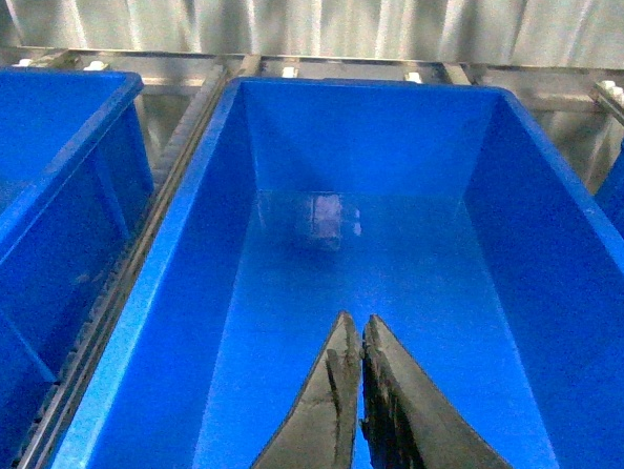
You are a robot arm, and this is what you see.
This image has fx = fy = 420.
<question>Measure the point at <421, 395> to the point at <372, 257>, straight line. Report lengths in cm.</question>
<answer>47.7</answer>
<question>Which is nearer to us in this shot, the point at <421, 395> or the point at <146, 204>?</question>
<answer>point at <421, 395></answer>
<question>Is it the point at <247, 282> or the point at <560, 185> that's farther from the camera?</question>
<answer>point at <247, 282></answer>
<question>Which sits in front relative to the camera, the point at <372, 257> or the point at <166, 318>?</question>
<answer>point at <166, 318></answer>
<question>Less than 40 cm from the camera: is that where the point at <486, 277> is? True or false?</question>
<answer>False.</answer>
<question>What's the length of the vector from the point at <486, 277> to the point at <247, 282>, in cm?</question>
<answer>29.8</answer>
